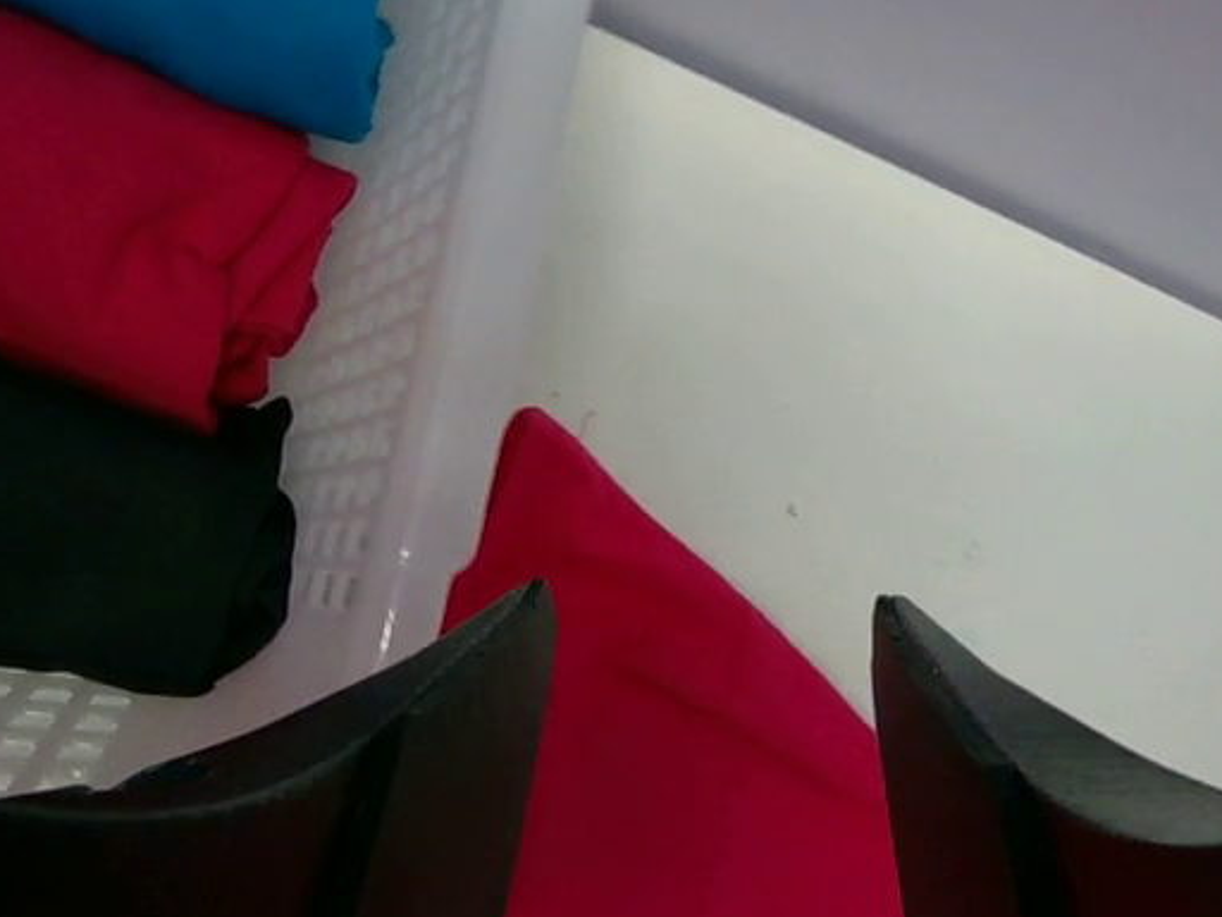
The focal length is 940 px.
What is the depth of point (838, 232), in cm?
35.1
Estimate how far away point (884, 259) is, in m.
0.36
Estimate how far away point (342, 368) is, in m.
0.21
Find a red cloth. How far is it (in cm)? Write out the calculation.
Location: (161, 220)
Endpoints: (68, 375), (176, 89)
Apparent size = √((176 − 68)² + (375 − 89)²) = 306 px
True size ≈ 6.5 cm
Depth = focal length × true size ÷ apparent size = 940 × 6.5 ÷ 306 = 20.0 cm
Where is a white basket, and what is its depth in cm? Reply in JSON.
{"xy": [404, 376], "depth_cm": 18.3}
